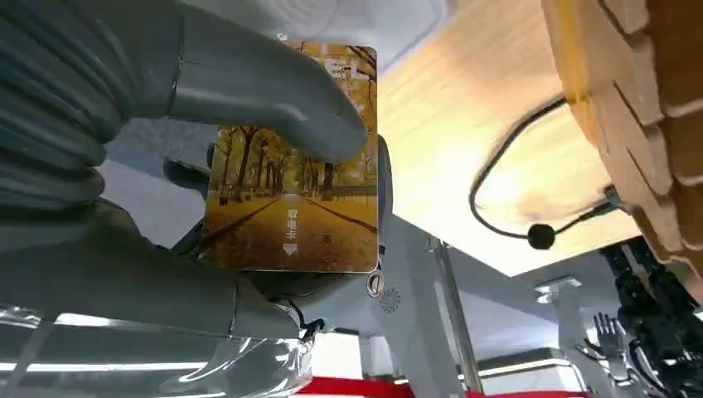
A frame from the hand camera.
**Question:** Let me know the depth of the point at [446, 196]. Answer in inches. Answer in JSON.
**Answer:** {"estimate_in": 11.8}

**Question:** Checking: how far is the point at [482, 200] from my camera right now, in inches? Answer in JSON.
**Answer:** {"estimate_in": 12.2}

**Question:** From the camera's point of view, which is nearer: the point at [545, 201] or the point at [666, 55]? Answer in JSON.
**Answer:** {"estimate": "point at [666, 55]"}

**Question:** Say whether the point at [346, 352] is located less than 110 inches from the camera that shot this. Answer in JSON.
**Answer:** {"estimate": false}

